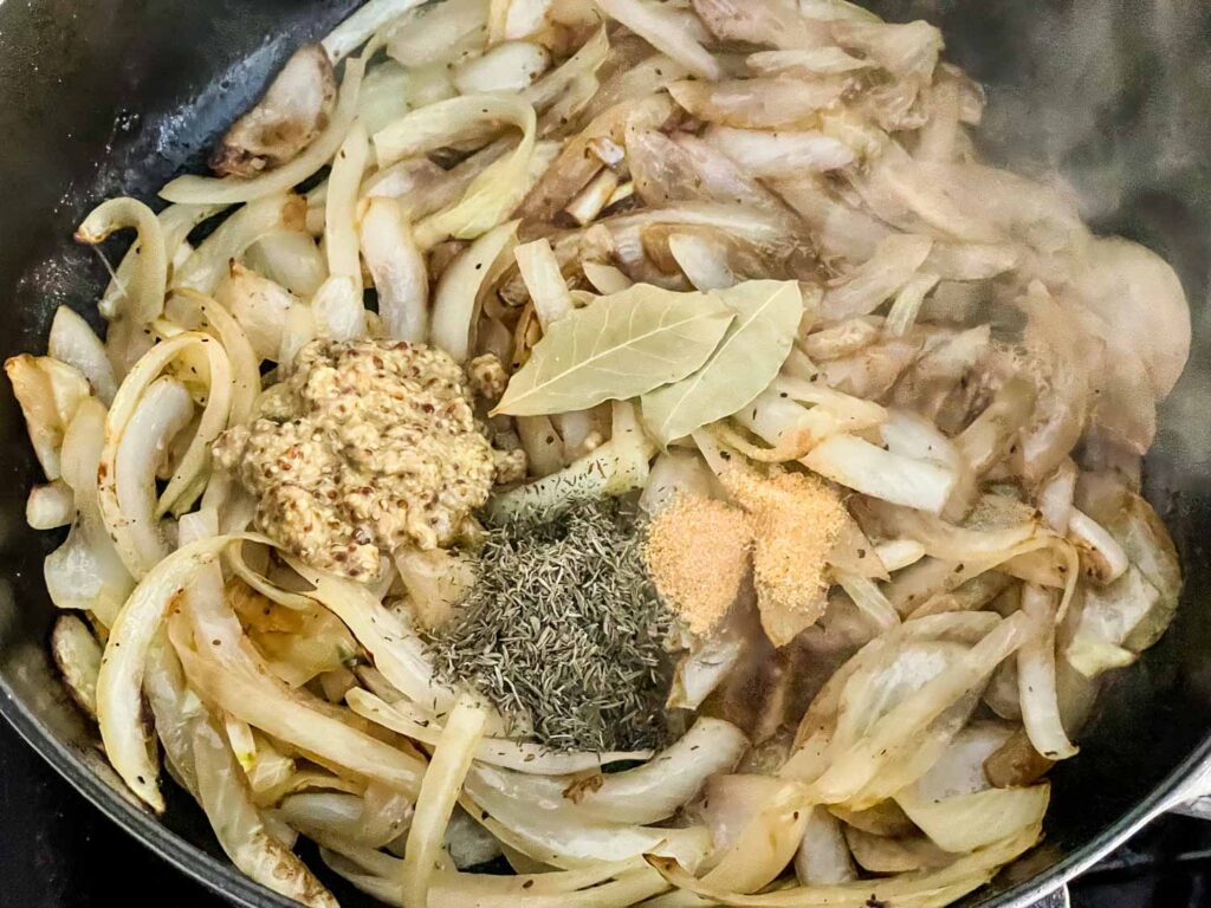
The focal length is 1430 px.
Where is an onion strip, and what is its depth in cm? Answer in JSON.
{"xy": [286, 170], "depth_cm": 38.2}
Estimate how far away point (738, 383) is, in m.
0.339
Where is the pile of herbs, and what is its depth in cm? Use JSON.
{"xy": [567, 633], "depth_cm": 33.5}
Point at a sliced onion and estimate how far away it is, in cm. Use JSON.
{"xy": [634, 784], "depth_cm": 32.4}
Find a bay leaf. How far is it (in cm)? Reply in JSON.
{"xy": [616, 351], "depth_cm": 34.4}
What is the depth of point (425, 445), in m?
0.332
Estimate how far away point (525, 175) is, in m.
0.370
